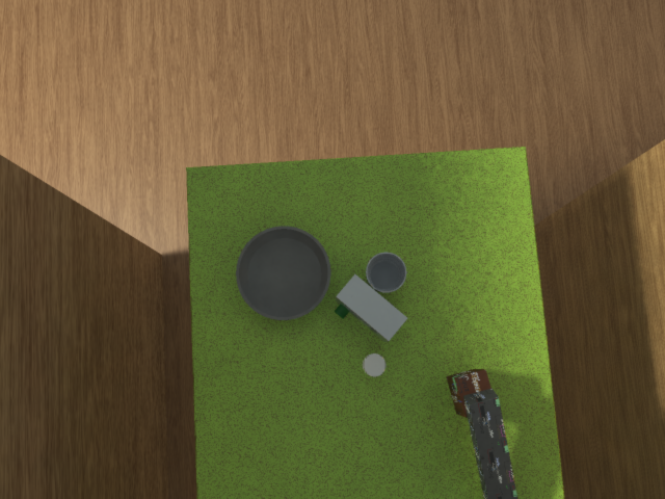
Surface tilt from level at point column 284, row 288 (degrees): 0
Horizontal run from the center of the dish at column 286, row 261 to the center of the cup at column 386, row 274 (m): 0.151
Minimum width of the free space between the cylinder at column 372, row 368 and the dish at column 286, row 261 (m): 0.103
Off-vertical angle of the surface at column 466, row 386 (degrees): 90
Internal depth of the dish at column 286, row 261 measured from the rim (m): 0.023
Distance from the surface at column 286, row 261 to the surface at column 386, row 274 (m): 0.152
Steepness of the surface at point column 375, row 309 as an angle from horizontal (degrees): 0
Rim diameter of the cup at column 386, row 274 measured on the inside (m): 0.056
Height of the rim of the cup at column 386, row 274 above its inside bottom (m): 0.040
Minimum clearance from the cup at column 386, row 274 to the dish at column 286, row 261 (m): 0.052
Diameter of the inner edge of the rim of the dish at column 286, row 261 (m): 0.132
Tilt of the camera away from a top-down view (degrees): 9
